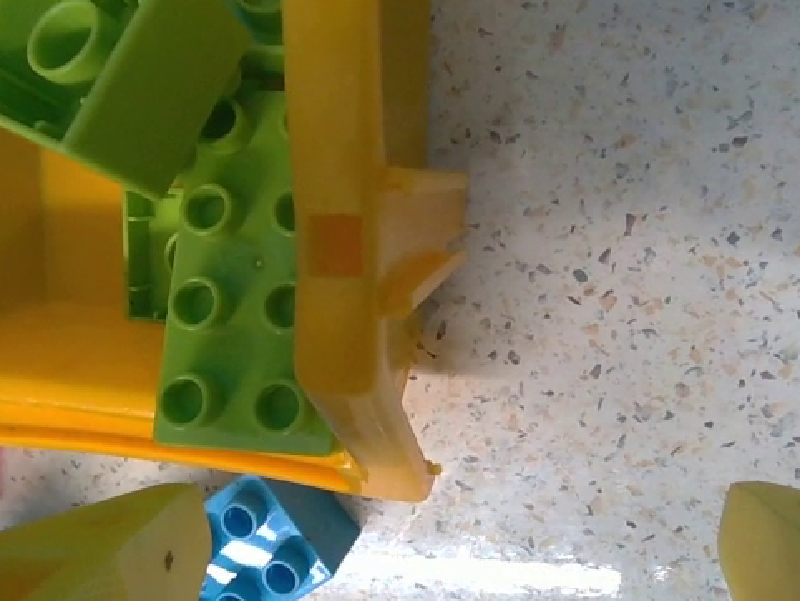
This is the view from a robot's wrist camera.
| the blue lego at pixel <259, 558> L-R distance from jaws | left: 1.8 inches |
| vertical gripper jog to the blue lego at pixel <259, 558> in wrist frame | down: 2.2 inches |
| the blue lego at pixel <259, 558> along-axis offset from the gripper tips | 1.5 inches |
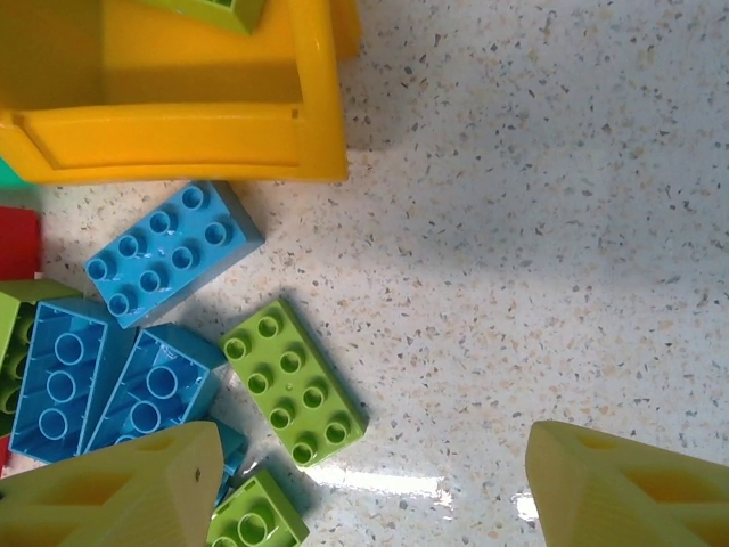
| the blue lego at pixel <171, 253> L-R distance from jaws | left: 2.9 inches |
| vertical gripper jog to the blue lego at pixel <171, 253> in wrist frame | up: 0.3 inches |
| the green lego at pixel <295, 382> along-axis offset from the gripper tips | 2.8 inches |
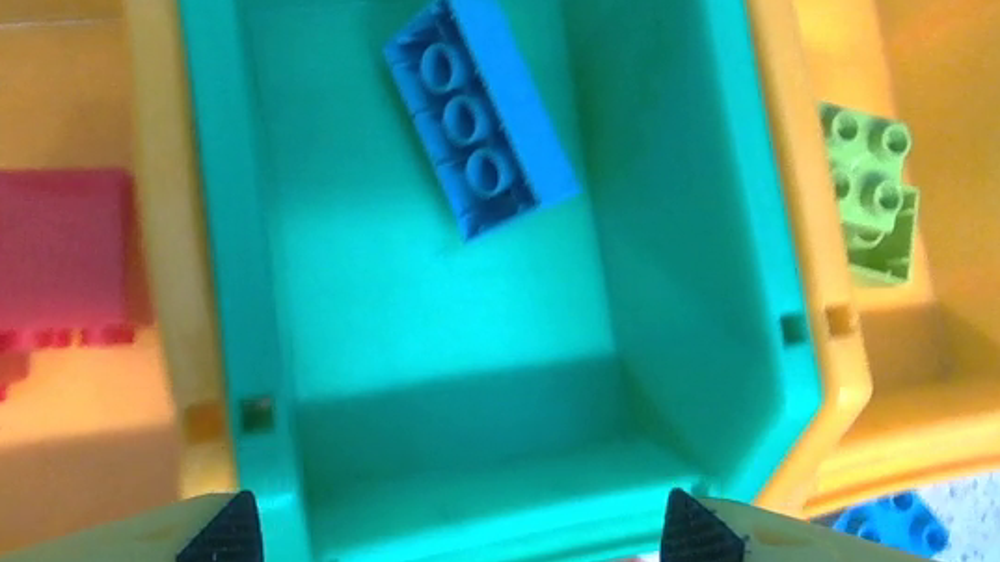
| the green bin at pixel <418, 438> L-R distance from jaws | left: 0.5 inches |
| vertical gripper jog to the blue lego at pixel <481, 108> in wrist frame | up: 0.9 inches |
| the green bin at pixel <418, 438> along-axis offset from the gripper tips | 3.9 inches |
